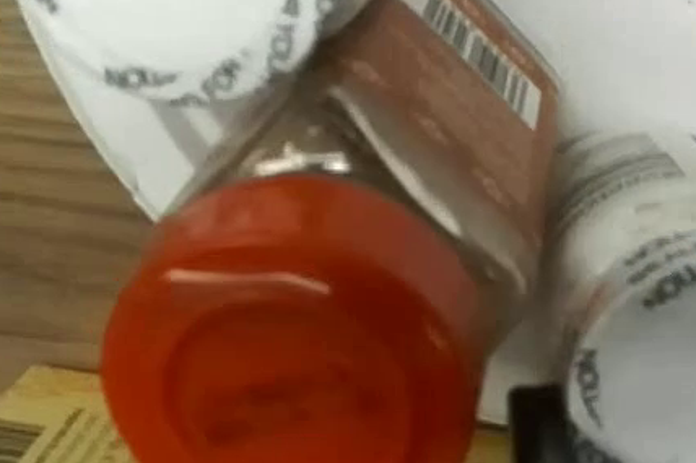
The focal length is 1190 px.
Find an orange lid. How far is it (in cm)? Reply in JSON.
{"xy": [291, 348], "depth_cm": 12.2}
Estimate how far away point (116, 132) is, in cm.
23.3
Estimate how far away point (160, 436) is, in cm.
12.9
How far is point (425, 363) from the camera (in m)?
0.123
